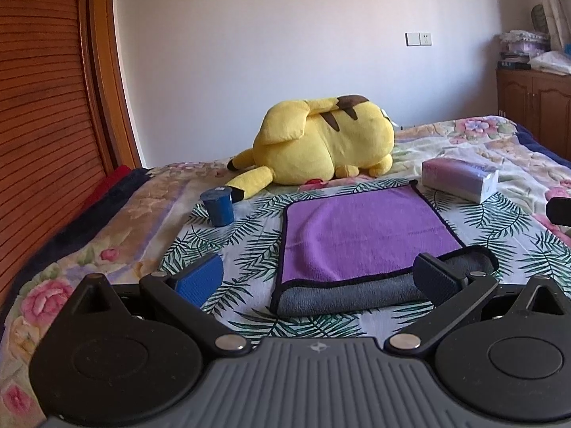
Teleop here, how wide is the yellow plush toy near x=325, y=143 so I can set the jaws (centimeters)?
21.3 cm
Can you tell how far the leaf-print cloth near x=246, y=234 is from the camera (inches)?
20.7 in
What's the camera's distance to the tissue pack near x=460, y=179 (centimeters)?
53.6 cm
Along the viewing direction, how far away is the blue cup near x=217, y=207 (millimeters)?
543 mm
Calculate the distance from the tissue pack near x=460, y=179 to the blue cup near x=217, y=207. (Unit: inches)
18.7 in
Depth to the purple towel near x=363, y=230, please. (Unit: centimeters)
48.5 cm
